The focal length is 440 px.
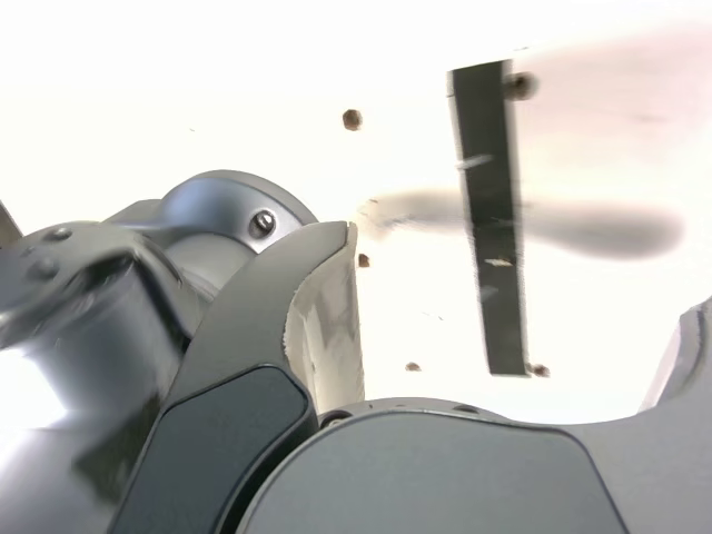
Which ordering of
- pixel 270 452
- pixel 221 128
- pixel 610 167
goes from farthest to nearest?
pixel 221 128, pixel 610 167, pixel 270 452

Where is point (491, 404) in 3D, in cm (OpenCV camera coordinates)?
(7.7, 7.6, 24.1)

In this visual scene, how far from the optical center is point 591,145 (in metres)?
0.158

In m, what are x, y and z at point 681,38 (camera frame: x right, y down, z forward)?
(0.103, -0.072, 0.135)

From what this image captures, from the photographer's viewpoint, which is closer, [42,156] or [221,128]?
[221,128]

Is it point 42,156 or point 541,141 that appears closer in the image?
point 541,141

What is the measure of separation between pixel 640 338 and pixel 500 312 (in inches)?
2.40

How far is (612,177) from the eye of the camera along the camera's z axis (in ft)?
0.531

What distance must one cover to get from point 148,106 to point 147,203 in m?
0.053

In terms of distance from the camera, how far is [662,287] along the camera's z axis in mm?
178

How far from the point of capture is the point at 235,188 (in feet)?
0.663

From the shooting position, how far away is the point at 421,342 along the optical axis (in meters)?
0.232

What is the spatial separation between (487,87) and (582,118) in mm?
35

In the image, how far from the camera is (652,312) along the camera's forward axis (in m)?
0.185

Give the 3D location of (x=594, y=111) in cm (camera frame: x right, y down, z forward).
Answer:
(8.6, -5.5, 15.2)

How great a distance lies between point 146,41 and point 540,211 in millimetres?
183

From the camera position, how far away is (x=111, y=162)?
0.753 ft

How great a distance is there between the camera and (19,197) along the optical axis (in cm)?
26.6

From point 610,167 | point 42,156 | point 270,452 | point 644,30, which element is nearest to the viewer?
point 270,452

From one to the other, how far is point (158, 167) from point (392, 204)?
0.123 metres

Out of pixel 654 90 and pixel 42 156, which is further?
pixel 42 156

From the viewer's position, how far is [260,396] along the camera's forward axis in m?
0.069

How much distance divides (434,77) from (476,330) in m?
0.121
